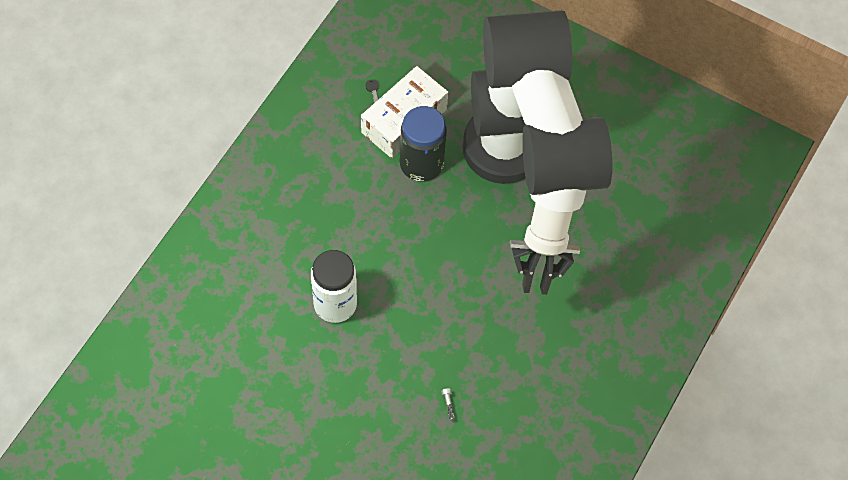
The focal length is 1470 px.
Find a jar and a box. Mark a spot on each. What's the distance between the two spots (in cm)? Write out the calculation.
Jar: at (422, 143), depth ≈ 226.7 cm
Box: at (397, 106), depth ≈ 237.3 cm
Offset in the image plane ≈ 7.8 cm
Depth offset = 237.3 − 226.7 = 10.6 cm
Distance = √(offset in the image plane² + depth offset²) = √(7.8² + 10.6²) = 13.2 cm
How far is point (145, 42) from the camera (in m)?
3.49
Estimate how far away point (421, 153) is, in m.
2.29
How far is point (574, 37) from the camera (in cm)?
250.9
